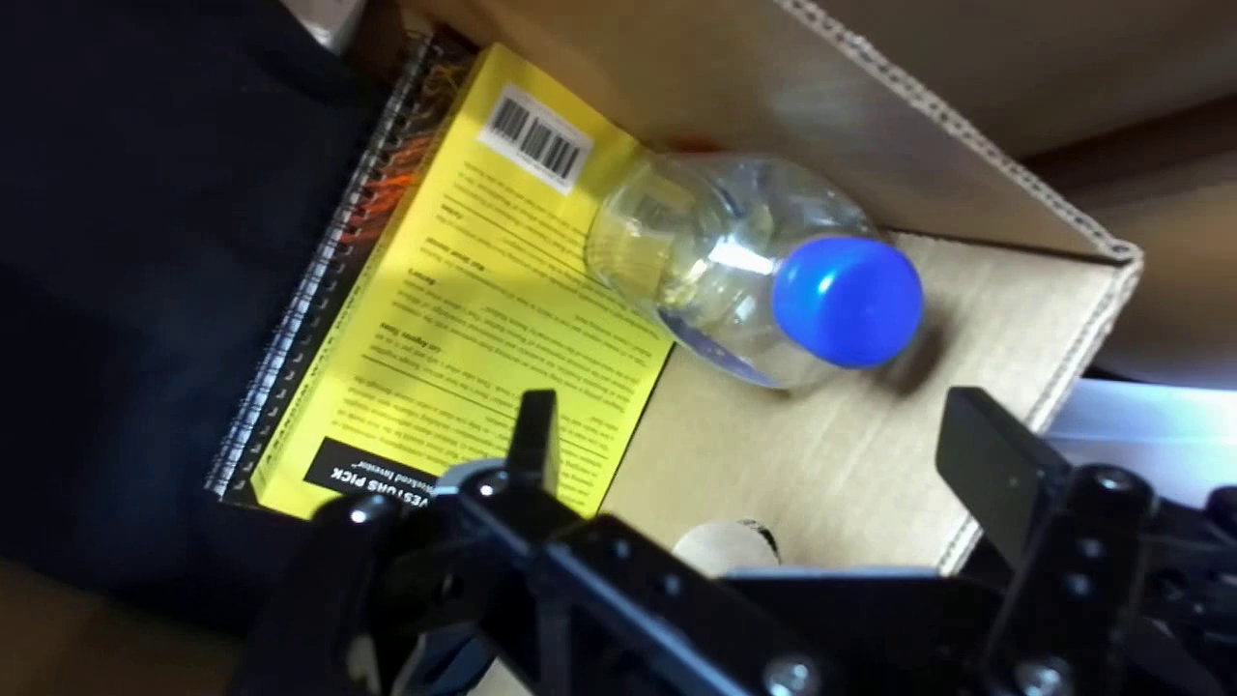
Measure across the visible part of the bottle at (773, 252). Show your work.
True size ≈ 6.8 cm
Edge pixels: (695, 352), (829, 182)
Size in the image = √((829 − 695)² + (352 − 182)²) = 216 px
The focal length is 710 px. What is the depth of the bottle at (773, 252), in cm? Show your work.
Distance from the camera = focal length × true size / size in the image = 710 × 6.8 / 216 = 22.4 cm
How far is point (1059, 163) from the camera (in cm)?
23.6
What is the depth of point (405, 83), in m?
0.314
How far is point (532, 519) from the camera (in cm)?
10.7
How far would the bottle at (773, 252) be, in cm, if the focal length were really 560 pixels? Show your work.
Distance from the camera = focal length × true size / size in the image = 560 × 6.8 / 216 = 17.6 cm
